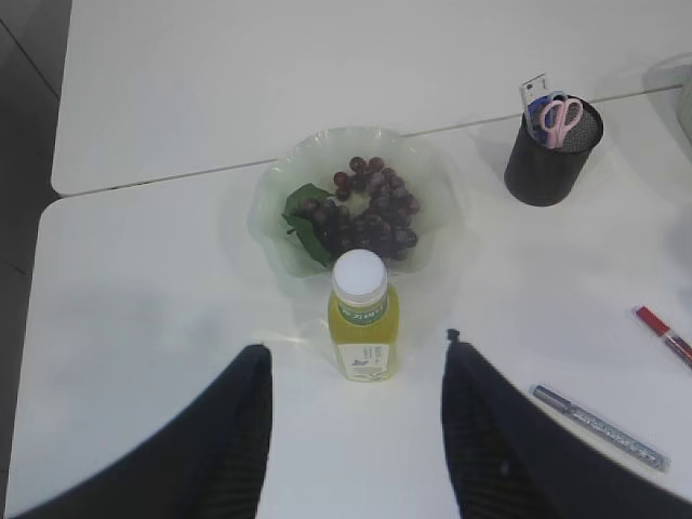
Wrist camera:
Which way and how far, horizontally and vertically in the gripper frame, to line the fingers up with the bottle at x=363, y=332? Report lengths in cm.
1.0 to the right and 15.1 down
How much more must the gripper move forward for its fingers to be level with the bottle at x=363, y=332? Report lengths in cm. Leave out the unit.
27.8
